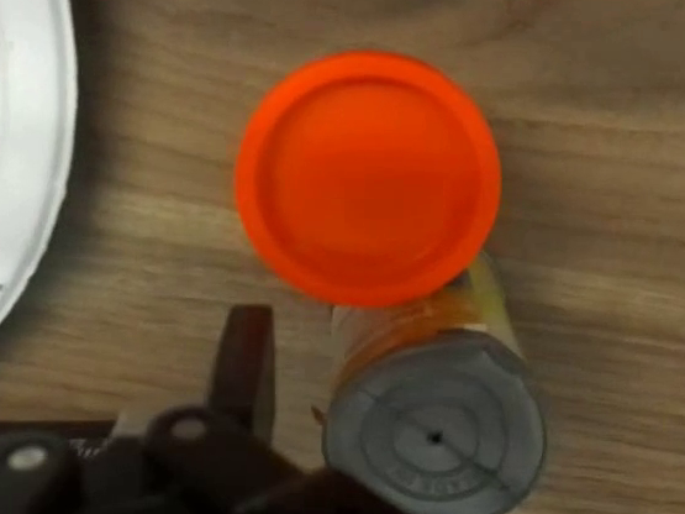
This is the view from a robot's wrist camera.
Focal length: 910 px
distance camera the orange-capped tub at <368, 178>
Roughly 175 mm.
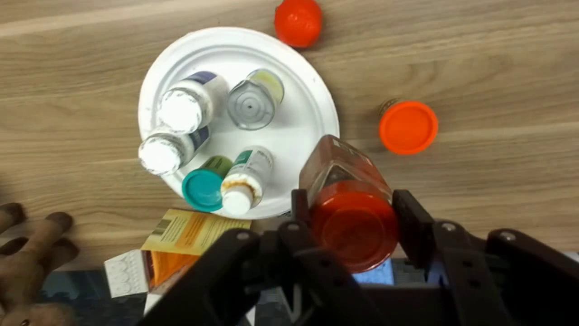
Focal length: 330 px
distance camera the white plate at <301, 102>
Roughly 351 mm.
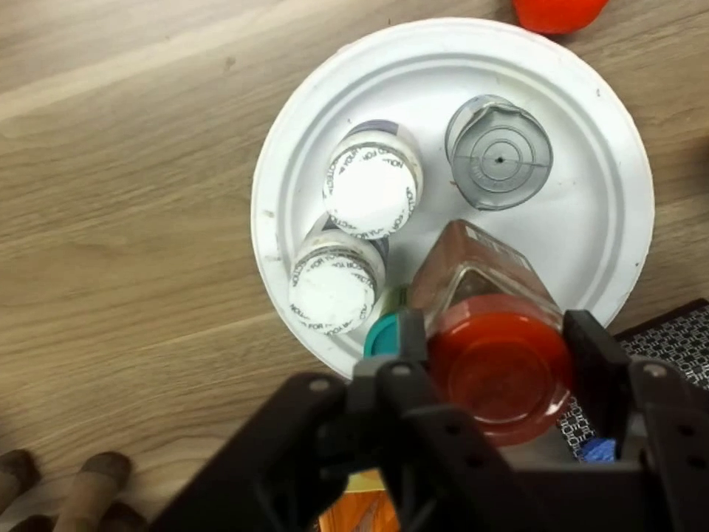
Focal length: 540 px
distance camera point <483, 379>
Roughly 155 mm.
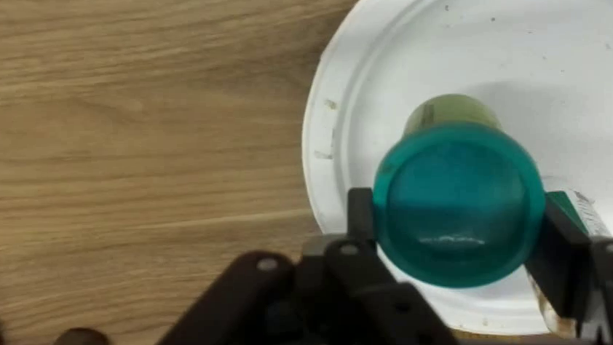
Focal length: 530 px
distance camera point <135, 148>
Roughly 285 mm.
